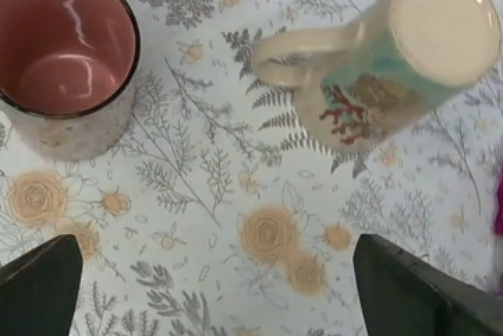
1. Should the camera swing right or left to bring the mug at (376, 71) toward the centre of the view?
Right
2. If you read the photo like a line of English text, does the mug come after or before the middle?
After
